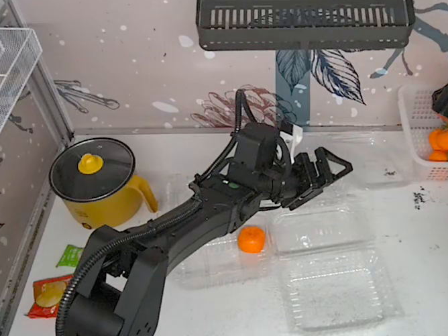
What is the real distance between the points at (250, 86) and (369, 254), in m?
0.505
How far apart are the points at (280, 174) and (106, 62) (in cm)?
58.8
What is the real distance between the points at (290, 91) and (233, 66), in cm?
15.4
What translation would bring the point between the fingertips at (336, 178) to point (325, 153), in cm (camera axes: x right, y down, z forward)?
-2.8, -4.3, -8.1
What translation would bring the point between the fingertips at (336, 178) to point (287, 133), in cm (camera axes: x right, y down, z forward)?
-9.0, -8.1, -2.6
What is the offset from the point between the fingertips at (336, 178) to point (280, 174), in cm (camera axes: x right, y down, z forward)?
-10.4, -0.8, -11.4
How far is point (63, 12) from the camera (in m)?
1.019
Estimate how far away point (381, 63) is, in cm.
114.8
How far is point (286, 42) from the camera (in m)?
0.912
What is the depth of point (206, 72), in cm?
115.2
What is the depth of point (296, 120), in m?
1.265
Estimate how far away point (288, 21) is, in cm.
107.4
